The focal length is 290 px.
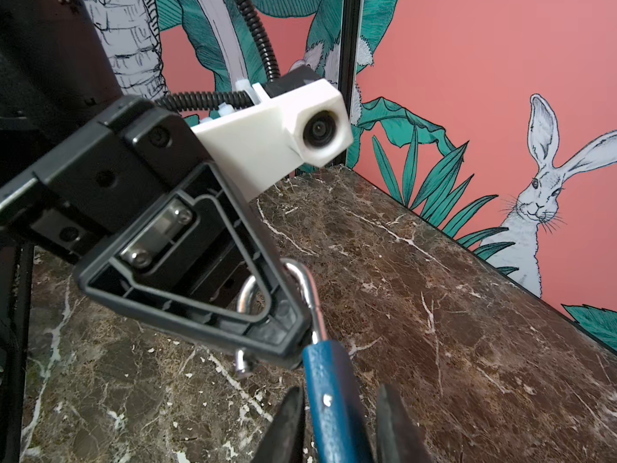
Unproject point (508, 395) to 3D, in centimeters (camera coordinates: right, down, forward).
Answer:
(27.0, 20.7, 36.7)

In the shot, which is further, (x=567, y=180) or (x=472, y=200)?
(x=472, y=200)

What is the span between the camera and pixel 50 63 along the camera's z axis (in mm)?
149

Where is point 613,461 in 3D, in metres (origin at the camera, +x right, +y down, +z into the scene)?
(0.361, 0.253, 0.307)

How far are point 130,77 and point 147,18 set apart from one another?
0.327ft

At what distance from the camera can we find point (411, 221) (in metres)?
0.663

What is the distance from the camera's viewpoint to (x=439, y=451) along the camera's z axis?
1.057ft

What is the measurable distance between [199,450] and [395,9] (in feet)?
2.640

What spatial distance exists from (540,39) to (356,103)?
446mm

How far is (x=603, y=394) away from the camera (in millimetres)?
363

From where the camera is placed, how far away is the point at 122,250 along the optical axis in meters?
0.116

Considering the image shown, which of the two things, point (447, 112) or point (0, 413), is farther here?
point (447, 112)

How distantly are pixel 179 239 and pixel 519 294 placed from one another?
58.5 centimetres

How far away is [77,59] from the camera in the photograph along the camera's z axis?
0.516ft

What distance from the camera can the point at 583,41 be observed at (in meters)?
0.386

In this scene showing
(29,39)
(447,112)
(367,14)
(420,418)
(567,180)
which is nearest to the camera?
(29,39)

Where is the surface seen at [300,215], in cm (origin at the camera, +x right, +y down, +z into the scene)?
(-1.4, -3.4, 67.5)

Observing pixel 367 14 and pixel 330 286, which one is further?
pixel 367 14

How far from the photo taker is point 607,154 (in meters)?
0.391

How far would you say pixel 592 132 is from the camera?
40.0 centimetres

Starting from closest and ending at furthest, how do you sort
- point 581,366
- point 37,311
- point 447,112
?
point 581,366
point 37,311
point 447,112

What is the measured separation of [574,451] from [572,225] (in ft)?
1.028

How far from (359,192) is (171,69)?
0.468 metres
